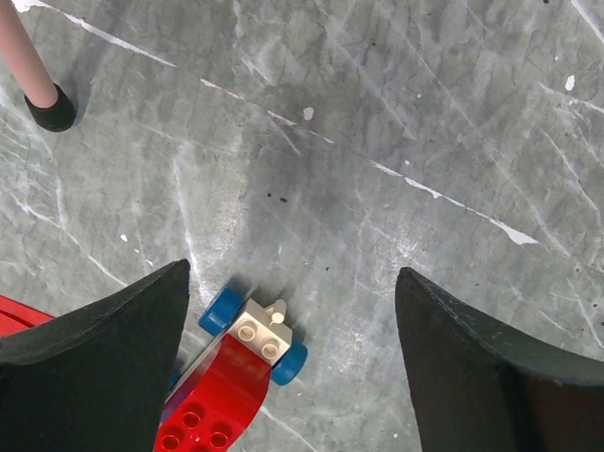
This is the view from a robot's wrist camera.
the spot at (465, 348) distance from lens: 82 millimetres
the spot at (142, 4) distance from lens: 227 millimetres
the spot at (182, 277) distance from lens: 142 millimetres
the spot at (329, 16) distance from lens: 226 millimetres
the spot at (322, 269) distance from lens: 256 millimetres
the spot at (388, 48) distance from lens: 229 millimetres
